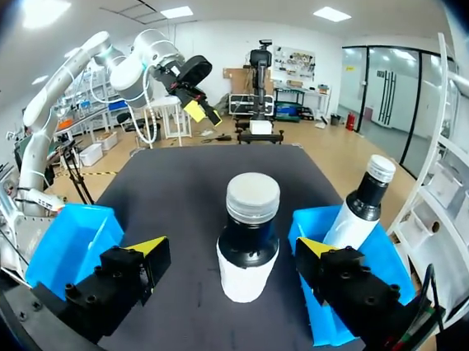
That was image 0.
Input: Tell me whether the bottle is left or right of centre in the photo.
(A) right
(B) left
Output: (A)
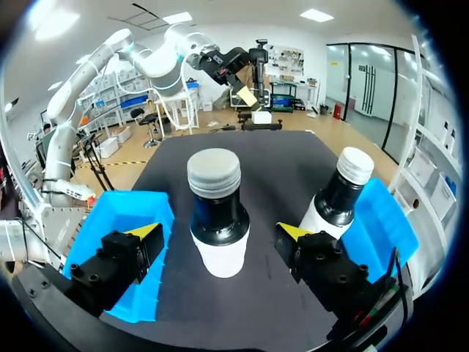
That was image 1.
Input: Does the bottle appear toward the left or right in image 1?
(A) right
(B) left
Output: (A)
